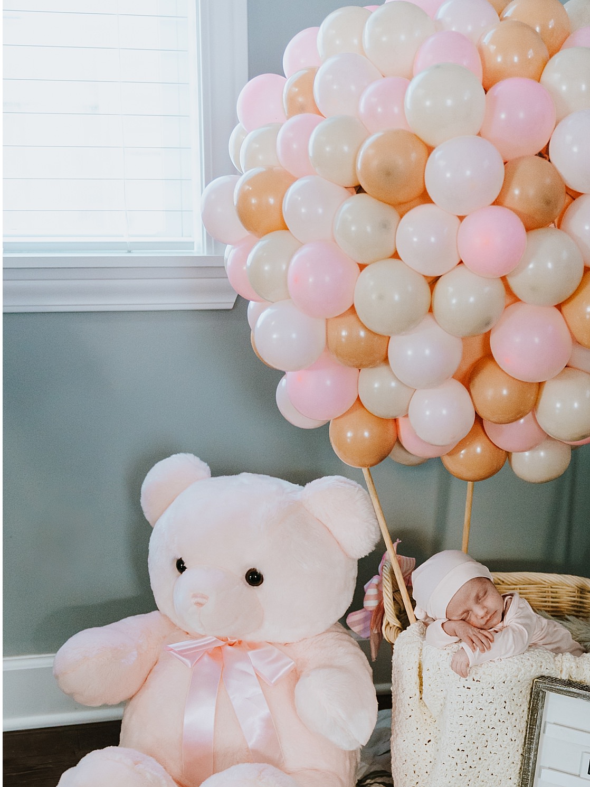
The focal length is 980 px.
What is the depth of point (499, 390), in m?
1.354
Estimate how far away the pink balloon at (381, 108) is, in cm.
125.7
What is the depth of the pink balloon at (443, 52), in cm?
124.0
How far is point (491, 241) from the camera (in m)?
1.230
